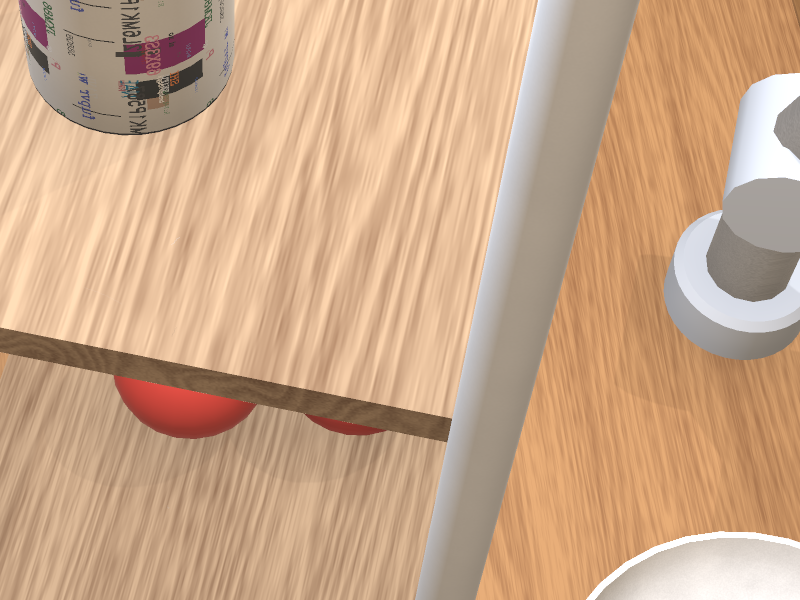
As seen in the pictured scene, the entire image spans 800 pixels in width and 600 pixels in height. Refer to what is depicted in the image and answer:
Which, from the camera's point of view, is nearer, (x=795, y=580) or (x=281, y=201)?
(x=281, y=201)

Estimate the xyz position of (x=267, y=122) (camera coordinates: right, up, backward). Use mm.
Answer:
(-42, 57, -605)

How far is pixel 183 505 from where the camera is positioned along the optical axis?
2.896 feet

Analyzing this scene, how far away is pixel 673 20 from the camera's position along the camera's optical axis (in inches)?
42.54

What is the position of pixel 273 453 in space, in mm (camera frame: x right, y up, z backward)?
(-60, -73, -900)

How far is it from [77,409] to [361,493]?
0.142 m

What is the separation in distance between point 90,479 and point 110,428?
0.092ft

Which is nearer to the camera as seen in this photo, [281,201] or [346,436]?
[281,201]

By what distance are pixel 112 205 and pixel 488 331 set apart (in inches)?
5.85

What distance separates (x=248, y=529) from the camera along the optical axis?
87.9 centimetres

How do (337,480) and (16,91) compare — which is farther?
(337,480)

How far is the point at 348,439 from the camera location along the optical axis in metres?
0.907

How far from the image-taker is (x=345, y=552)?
87.6cm

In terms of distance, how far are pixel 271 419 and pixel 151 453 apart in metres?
0.059

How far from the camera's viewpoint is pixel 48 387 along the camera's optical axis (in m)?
0.910

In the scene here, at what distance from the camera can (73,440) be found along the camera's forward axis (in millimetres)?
896

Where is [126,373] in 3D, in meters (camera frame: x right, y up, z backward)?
(-0.082, -0.022, -0.568)

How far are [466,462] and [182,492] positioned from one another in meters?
0.356

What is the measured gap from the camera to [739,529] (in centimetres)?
91.4

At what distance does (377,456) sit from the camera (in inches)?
35.57

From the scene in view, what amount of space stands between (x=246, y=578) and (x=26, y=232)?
328 mm
